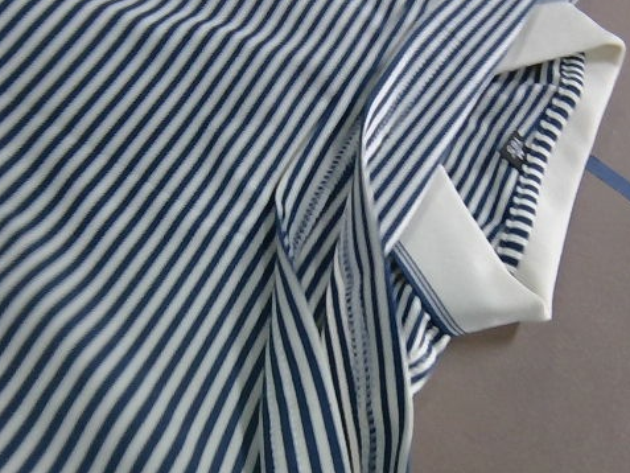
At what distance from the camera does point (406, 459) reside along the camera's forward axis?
18.7cm

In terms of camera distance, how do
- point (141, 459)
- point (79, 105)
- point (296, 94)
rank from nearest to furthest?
point (141, 459) → point (79, 105) → point (296, 94)

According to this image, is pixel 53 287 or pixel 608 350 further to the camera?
pixel 608 350

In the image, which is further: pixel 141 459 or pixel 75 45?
pixel 75 45

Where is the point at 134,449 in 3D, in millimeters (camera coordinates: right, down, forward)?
(-55, 65, 185)

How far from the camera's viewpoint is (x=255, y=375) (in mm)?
206

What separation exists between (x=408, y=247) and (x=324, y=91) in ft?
0.246

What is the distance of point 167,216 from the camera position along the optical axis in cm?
22.0

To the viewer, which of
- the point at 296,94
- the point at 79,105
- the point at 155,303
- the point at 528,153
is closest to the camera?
the point at 155,303

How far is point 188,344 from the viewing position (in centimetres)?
20.4

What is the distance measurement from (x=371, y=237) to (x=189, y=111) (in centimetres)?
8.5

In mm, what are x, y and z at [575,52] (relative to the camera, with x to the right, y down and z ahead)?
(128, -91, 300)

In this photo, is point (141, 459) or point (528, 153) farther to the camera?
point (528, 153)

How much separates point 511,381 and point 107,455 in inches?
6.06

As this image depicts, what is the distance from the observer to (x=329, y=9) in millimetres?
270

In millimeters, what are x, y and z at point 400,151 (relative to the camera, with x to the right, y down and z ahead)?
(35, -35, 251)

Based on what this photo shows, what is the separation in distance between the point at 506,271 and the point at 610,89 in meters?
0.130

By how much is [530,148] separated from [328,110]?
0.098 meters

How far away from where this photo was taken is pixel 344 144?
248 mm

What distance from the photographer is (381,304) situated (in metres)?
0.210

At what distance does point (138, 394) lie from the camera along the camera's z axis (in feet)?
0.630

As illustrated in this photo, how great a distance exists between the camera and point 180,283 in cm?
21.1

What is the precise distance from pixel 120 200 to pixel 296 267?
0.217 feet
